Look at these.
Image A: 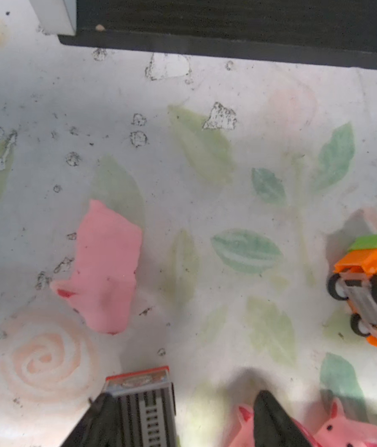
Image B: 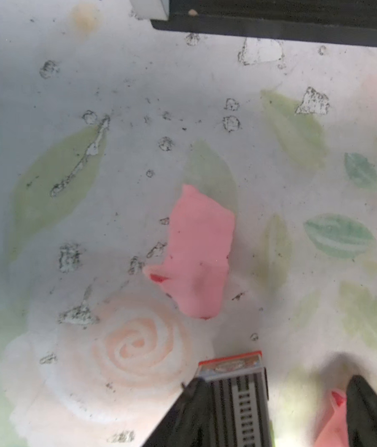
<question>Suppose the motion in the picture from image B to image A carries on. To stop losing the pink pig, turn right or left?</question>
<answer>Left</answer>
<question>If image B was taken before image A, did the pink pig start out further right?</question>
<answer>Yes</answer>
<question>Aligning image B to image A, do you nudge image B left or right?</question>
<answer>Left</answer>
